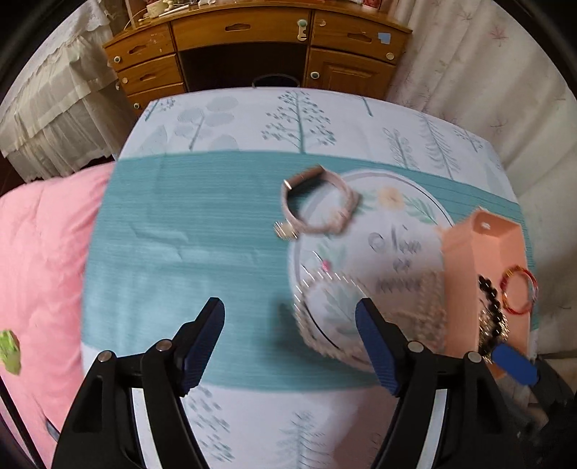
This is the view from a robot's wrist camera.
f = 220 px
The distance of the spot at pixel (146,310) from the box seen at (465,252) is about 11.9 inches.
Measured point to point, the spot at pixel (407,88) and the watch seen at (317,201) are 28.5 inches apart.
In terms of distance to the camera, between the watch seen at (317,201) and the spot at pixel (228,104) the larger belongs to the spot at pixel (228,104).
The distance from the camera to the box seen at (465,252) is 6.3 inches.
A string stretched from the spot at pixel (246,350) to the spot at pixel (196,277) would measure 2.9 inches.
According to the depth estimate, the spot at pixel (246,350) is 6.4 inches from the camera.
